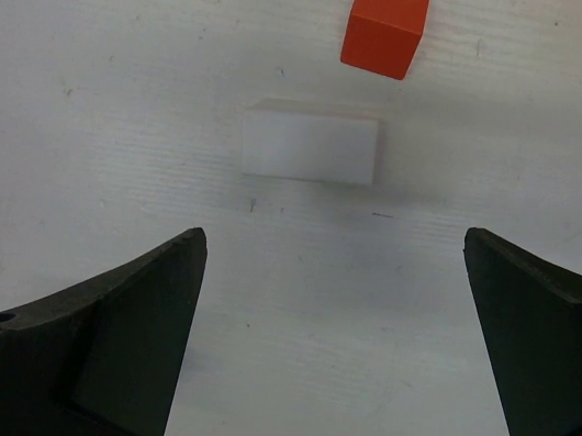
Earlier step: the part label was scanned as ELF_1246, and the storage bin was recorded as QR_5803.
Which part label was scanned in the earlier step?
ELF_1246

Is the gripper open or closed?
The gripper is open.

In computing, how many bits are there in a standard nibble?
Four bits

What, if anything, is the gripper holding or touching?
The gripper does not appear to be holding anything.

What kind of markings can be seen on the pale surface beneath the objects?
Faint streaks and small dark specks

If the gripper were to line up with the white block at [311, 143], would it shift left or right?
Left

